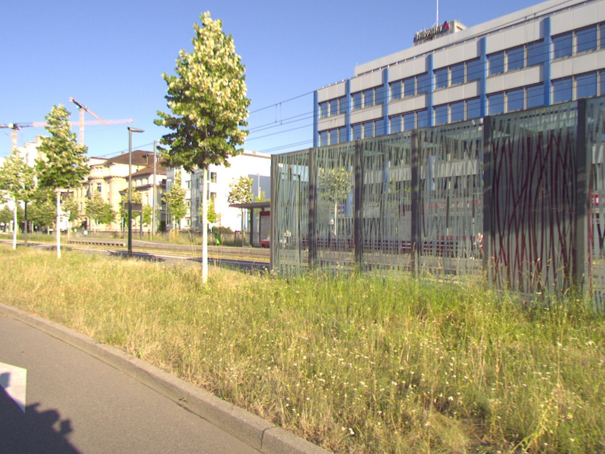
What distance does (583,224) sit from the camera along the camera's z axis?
5656mm

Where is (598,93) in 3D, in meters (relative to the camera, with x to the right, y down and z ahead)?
(3.51, -1.54, 5.34)

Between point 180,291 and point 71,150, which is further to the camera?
point 71,150

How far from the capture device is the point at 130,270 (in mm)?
12391

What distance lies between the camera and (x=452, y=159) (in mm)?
6848

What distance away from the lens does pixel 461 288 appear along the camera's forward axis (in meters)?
6.04

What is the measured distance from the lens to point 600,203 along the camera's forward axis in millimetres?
5386

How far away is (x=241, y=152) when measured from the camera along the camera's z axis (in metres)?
9.35

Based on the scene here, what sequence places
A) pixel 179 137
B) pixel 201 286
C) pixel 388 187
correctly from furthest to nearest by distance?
pixel 179 137 > pixel 201 286 > pixel 388 187

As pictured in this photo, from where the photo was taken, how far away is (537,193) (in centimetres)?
607

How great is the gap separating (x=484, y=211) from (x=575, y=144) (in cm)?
136

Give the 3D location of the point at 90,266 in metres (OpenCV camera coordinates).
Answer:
(-6.76, 1.22, 14.66)

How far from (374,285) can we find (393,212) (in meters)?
1.57

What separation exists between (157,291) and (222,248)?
1903 centimetres

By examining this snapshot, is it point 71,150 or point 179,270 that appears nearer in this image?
point 179,270

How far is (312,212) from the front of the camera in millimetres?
9002

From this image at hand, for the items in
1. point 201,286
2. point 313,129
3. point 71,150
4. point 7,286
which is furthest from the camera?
point 313,129

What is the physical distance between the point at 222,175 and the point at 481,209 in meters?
65.4

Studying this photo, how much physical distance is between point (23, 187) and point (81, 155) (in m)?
9.84

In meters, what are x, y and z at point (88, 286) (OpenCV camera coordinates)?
(-4.85, 1.31, 10.43)

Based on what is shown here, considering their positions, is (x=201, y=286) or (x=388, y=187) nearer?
(x=388, y=187)

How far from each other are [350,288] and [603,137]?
3946 mm

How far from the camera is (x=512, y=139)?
6.29 m
